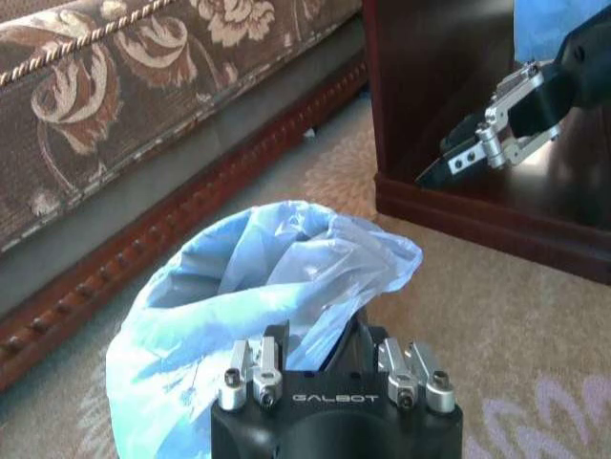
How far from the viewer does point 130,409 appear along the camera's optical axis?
0.21m

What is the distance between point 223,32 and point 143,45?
17.2 cm

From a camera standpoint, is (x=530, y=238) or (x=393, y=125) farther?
(x=393, y=125)

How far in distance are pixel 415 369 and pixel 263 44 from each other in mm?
734

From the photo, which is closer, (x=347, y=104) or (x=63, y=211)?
(x=63, y=211)

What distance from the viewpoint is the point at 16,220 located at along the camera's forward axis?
0.48 metres

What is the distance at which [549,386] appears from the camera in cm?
41.8

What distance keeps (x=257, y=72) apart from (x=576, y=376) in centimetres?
73.1

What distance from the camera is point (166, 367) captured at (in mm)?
230

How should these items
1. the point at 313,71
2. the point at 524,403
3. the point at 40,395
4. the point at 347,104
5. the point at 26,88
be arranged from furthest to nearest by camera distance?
the point at 347,104, the point at 313,71, the point at 40,395, the point at 26,88, the point at 524,403

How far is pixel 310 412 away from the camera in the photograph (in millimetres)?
120

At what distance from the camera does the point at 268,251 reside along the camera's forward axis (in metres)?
0.33

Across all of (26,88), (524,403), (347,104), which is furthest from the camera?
(347,104)

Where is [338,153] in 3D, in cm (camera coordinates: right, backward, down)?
(9.3, -103.1, -19.7)

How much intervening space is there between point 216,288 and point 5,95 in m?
0.42

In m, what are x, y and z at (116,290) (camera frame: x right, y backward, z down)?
(-0.421, -0.673, 0.094)

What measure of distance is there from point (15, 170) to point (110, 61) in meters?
0.20

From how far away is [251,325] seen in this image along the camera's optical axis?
0.23 meters

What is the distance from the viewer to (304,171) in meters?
1.01

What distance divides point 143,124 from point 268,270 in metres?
0.42

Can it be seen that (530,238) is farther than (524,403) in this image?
Yes

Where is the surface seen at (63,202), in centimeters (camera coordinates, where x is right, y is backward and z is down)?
(-41.7, -52.1, -3.8)

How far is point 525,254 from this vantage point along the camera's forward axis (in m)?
0.56
